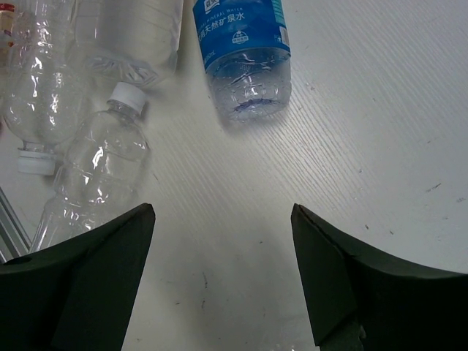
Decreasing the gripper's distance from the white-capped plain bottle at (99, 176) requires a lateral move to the left.
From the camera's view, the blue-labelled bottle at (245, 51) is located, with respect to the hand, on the right.
